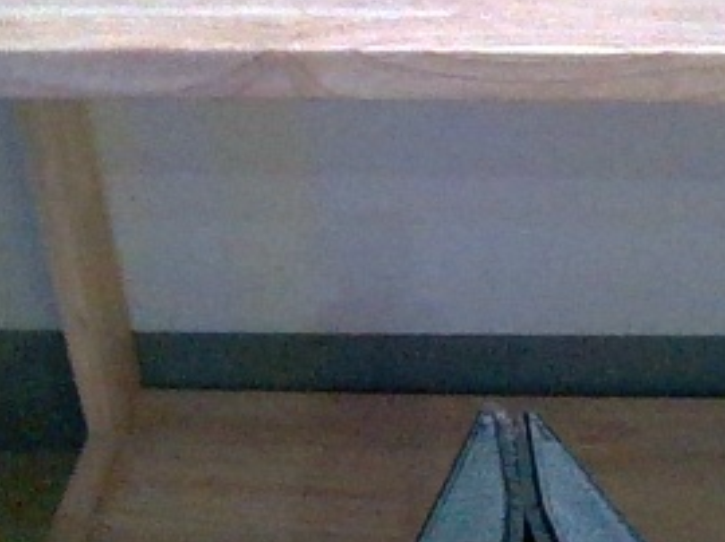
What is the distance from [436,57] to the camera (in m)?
0.292

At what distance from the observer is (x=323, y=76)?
0.299 m

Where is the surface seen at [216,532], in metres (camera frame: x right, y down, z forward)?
(-0.090, 0.161, 0.676)

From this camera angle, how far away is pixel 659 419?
28.20 inches

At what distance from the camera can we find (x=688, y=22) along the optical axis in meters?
0.301

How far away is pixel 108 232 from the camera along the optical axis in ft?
2.336

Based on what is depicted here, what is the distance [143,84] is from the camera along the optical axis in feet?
1.006

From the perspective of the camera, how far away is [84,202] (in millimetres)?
680

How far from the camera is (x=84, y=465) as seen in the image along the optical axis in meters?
0.716

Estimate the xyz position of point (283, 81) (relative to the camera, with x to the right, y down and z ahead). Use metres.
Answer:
(-0.022, -0.054, 0.301)

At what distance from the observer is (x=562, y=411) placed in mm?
723
